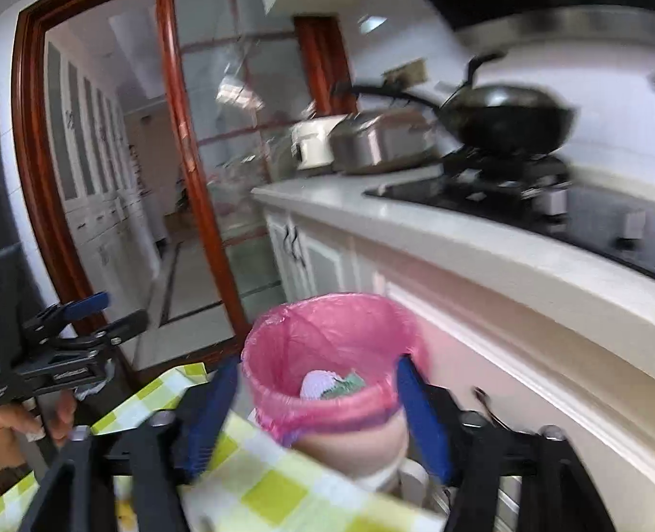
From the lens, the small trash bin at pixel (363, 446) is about 33 cm away.
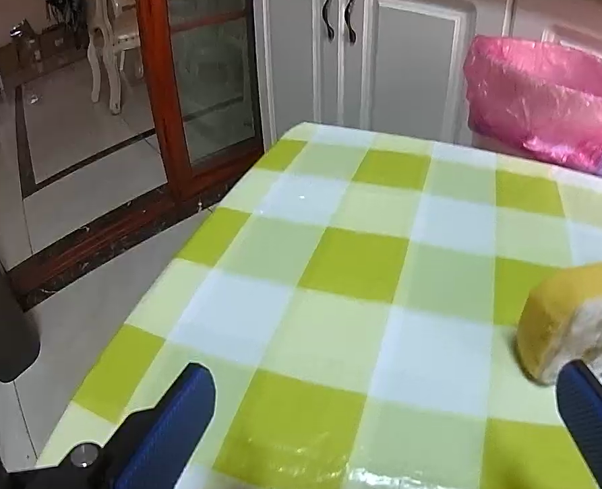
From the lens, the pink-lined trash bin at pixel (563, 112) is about 31 cm away.
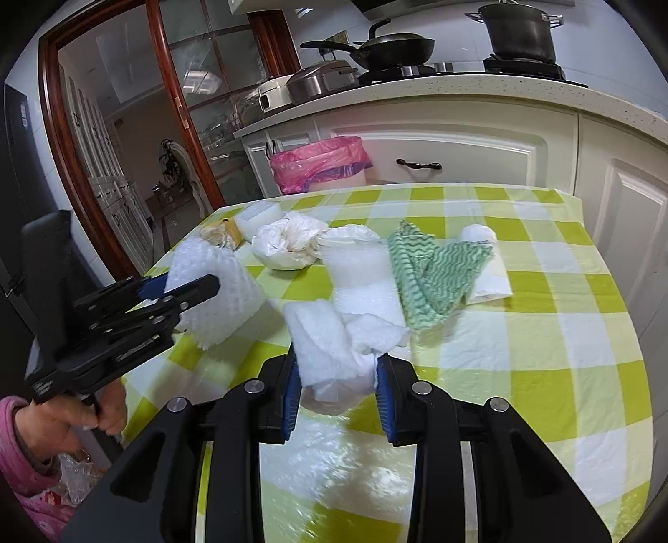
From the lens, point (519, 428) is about 5 cm away.
